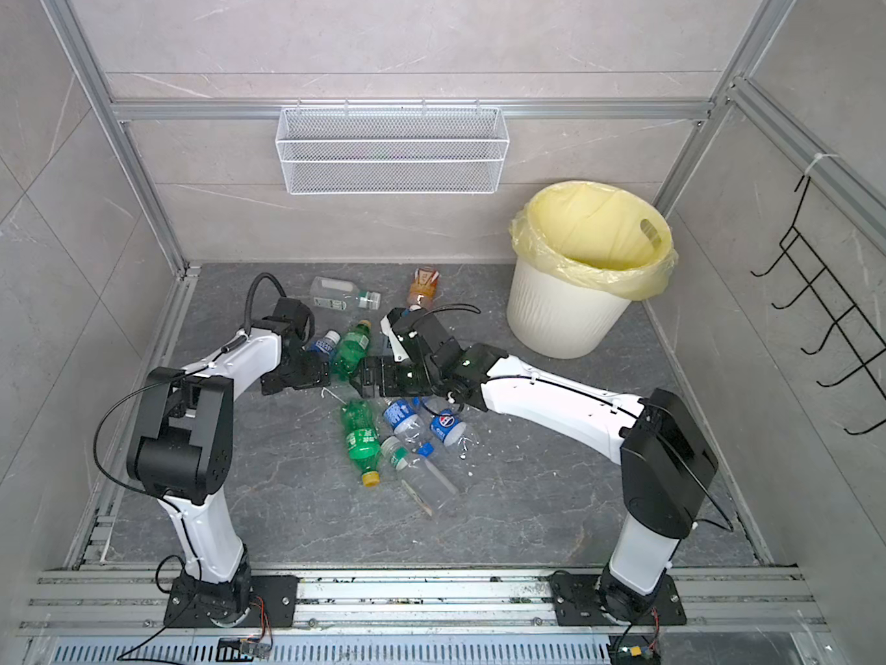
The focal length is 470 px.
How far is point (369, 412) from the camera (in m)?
0.93
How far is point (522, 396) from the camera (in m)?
0.56
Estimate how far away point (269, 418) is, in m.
0.95
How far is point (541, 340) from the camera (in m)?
1.01
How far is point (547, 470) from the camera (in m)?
0.89
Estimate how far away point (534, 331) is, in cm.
100.8
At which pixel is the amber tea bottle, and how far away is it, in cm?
(424, 280), 112.2 cm
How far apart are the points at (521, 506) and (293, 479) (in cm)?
41.9
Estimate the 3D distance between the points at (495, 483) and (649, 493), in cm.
43.3
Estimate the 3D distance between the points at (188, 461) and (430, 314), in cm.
35.0
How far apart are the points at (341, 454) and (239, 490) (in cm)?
19.6
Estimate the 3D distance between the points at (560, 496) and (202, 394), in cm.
67.2
